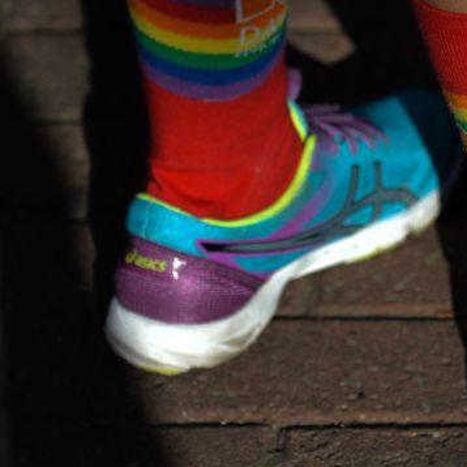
Question: I need the length of the brick paver at (325, 377).
[1] 0.20 m [2] 0.10 m
Answer: [1]

Question: Distance of the running shoe at (281, 240) from the lens?
[1] 2.35 m [2] 1.28 m
Answer: [2]

